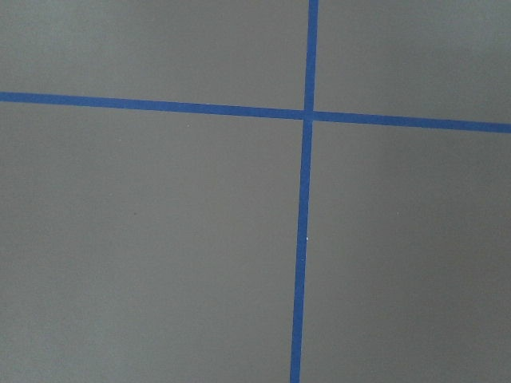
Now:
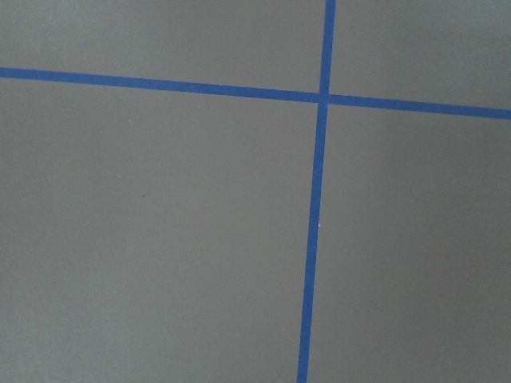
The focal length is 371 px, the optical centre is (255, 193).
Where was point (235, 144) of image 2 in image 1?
[224, 161]
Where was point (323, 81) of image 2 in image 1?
[307, 98]
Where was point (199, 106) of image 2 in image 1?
[187, 125]
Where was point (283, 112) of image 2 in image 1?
[269, 129]
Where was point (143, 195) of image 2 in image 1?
[134, 213]
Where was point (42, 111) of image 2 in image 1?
[34, 133]
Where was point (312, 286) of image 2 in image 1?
[302, 298]
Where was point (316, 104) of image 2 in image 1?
[301, 121]
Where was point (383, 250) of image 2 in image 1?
[371, 261]
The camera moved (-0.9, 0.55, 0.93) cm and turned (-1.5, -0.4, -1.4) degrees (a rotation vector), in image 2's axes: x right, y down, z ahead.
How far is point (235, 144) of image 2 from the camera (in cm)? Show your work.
Match in image 1: (224, 161)
Lens distortion: small
Without the rotation = (224, 161) rotated by (1.5, 0.4, 1.4) degrees = (227, 150)
Parallax in x = 227 - 235 = -8 px, too small to triangulate
Depth ≈ 37.4 cm
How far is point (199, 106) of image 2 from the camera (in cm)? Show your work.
Match in image 1: (187, 125)
Lens distortion: small
Without the rotation = (187, 125) rotated by (1.5, 0.4, 1.4) degrees = (191, 113)
Parallax in x = 191 - 199 = -8 px, too small to triangulate
Depth ≈ 37.3 cm
